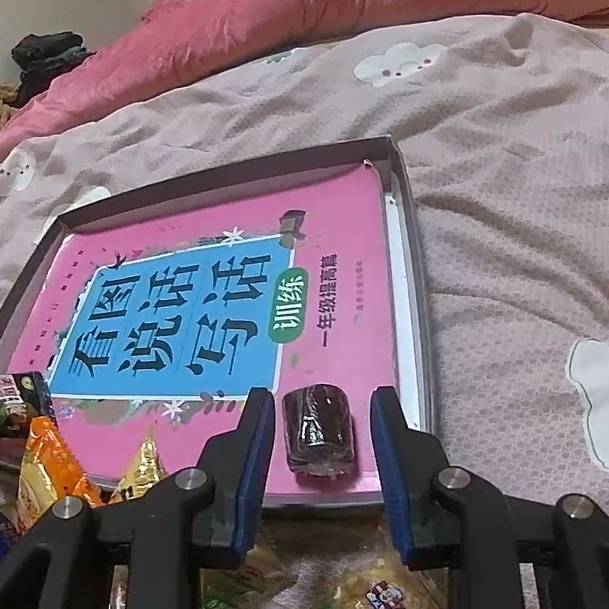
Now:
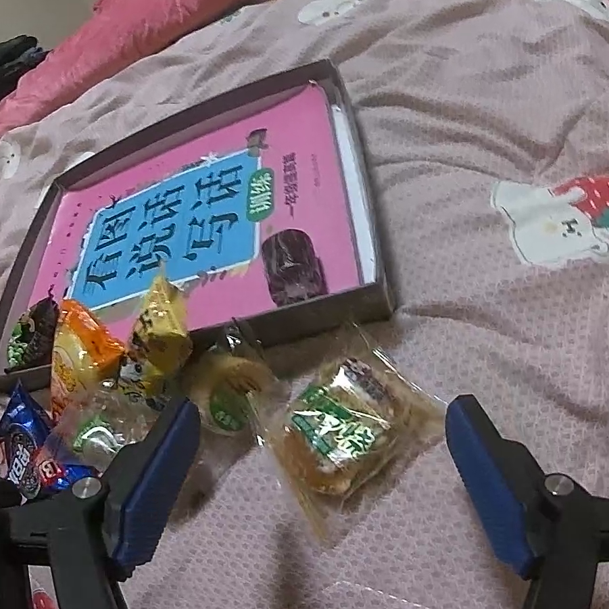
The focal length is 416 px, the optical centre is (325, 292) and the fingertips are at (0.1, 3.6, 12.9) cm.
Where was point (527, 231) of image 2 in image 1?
[603, 418]
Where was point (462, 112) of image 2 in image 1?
[544, 239]
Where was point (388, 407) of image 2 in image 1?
out of view
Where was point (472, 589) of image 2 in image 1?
out of view
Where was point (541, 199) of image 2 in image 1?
out of view
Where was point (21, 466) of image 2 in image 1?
out of view
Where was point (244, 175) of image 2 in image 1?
[271, 271]
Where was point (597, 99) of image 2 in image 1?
out of view
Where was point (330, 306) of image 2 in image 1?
[363, 509]
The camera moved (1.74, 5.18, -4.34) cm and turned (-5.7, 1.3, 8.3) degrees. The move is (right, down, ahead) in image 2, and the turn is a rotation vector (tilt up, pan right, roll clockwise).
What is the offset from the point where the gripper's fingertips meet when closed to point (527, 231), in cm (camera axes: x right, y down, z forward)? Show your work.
Same point in image 1: (603, 418)
Lens distortion: too large to triangulate
Depth ≈ 19.0 cm
Right of the camera ≈ 10.1 cm
Down from the camera ≈ -3.1 cm
Offset = (right, down, depth) - fingertips = (10.1, -3.1, 19.0) - (0.1, 3.6, 12.9) = (10.0, -6.7, 6.1) cm
If I closed now, would that point be between the fingertips? no
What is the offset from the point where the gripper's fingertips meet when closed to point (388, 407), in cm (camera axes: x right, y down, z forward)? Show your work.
Same point in image 1: out of view, so can't triangulate
Depth ≈ 14.5 cm
Right of the camera = (x - centre x) * depth / focal length = (388 - 325) * 14.5 / 416 = 2.2 cm
Down from the camera = (y - centre y) * depth / focal length = (407 - 292) * 14.5 / 416 = 4.0 cm
Offset = (right, down, depth) - fingertips = (2.2, 4.0, 14.5) - (0.1, 3.6, 12.9) = (2.1, 0.4, 1.6) cm
If I closed now, would that point be between the fingertips? maybe
